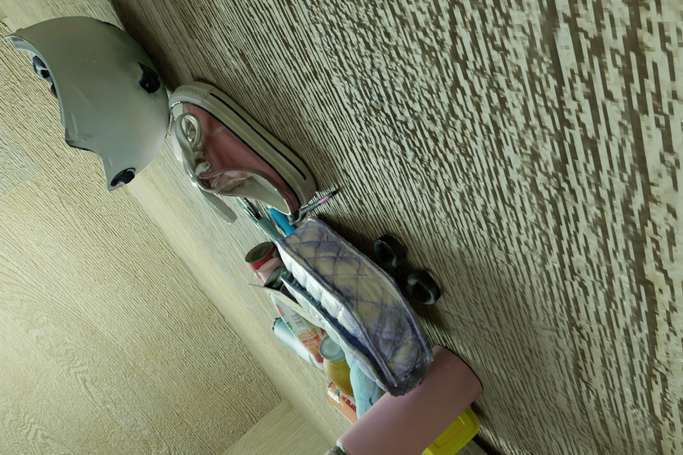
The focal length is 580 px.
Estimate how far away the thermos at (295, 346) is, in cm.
110.7
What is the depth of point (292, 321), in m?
0.881
